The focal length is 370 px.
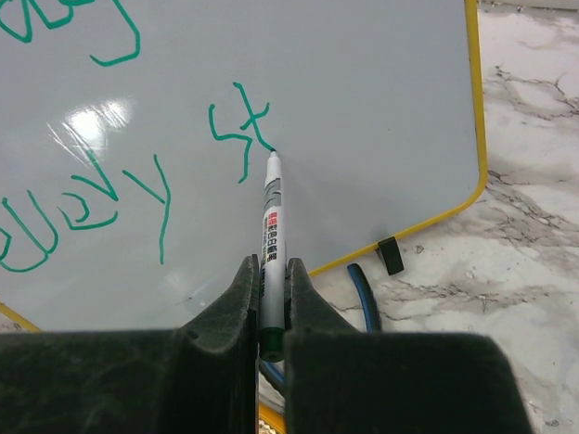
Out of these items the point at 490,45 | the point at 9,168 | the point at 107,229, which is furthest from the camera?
the point at 490,45

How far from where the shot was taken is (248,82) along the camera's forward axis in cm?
19.2

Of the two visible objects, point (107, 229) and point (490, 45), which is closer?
point (107, 229)

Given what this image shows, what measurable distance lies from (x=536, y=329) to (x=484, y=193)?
0.110m

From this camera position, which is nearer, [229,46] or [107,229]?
[229,46]

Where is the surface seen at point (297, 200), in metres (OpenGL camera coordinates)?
(0.005, 0.011, -0.238)

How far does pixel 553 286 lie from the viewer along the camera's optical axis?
0.821ft

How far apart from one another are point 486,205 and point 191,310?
0.248m

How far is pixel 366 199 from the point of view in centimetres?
24.6

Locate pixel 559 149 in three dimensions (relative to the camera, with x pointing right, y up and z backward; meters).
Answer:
(0.222, 0.056, -0.294)

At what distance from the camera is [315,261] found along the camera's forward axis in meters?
0.272

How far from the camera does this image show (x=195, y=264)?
25.5 cm

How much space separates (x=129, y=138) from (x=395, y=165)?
0.160 meters

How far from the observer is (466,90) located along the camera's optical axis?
0.212 m

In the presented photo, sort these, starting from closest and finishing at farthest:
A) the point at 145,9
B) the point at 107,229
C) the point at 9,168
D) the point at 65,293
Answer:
the point at 145,9 → the point at 9,168 → the point at 107,229 → the point at 65,293

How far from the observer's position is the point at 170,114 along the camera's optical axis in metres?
0.195

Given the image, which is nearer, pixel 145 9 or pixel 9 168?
pixel 145 9

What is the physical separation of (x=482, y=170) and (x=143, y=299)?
25.8 centimetres

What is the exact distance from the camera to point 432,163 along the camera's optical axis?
23.8 cm

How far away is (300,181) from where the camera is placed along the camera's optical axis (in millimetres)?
230

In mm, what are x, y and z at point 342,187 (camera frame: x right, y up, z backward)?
(35, 19, -238)

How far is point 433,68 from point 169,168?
0.161m

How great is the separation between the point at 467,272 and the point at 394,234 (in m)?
0.063
